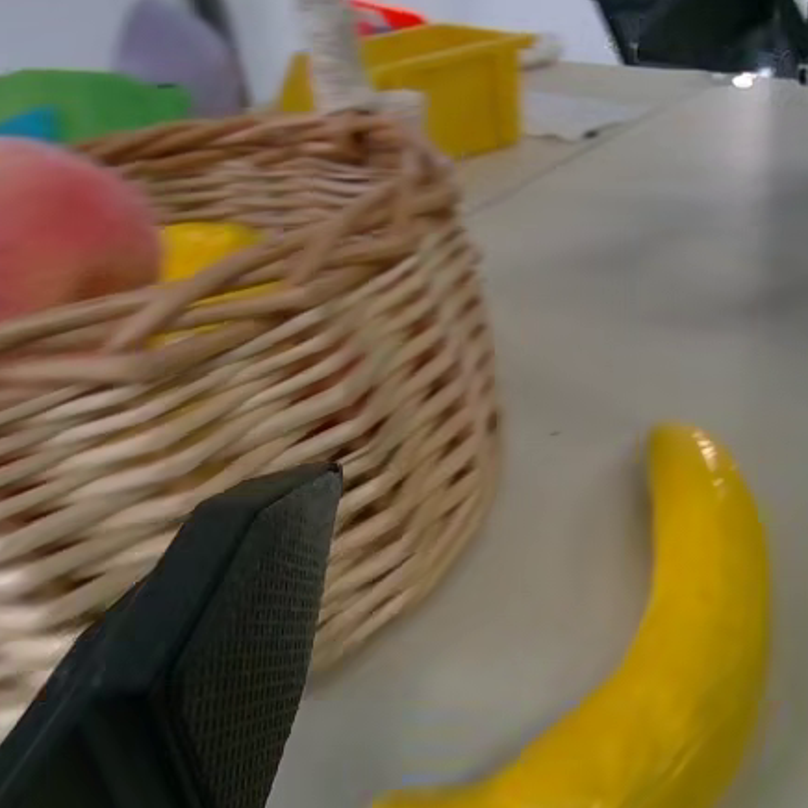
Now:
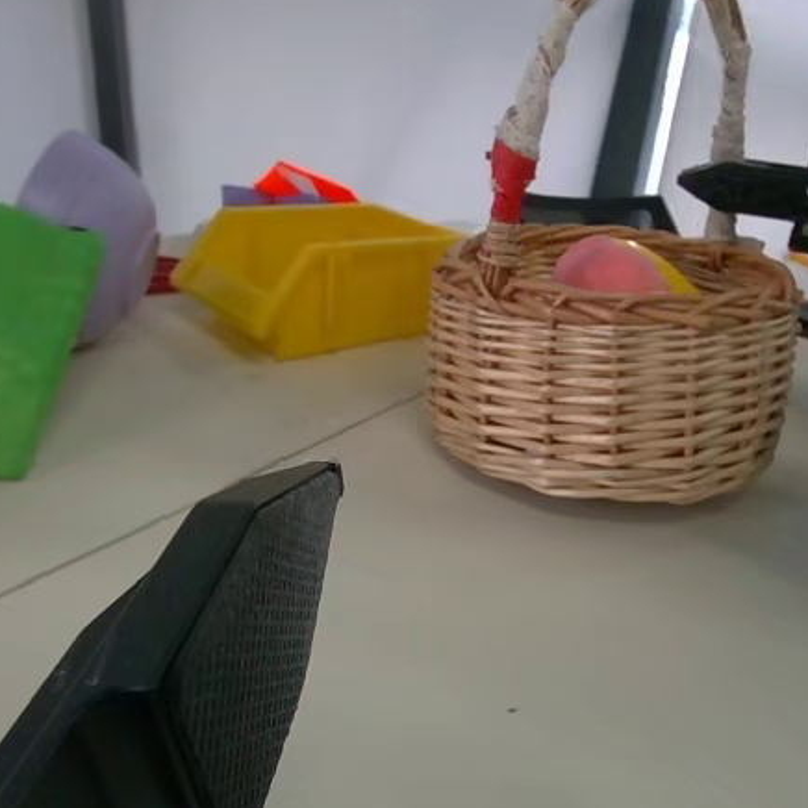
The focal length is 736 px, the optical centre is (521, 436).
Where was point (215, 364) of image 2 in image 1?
hidden
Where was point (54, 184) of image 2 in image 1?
[139, 47]
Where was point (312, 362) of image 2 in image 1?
hidden
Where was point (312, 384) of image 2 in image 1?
hidden
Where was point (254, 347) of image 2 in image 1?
hidden
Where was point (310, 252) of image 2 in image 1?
[373, 74]
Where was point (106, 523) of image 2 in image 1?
hidden
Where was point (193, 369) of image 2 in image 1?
hidden
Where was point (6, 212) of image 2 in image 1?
[104, 78]
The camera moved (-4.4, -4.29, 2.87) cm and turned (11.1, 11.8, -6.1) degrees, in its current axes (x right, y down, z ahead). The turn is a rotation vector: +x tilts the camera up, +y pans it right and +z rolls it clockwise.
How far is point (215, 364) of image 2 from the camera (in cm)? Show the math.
Match in image 1: hidden, so can't triangulate
Depth ≈ 46.7 cm
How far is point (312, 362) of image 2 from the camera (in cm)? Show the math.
Match in image 1: hidden, so can't triangulate
Depth ≈ 49.3 cm
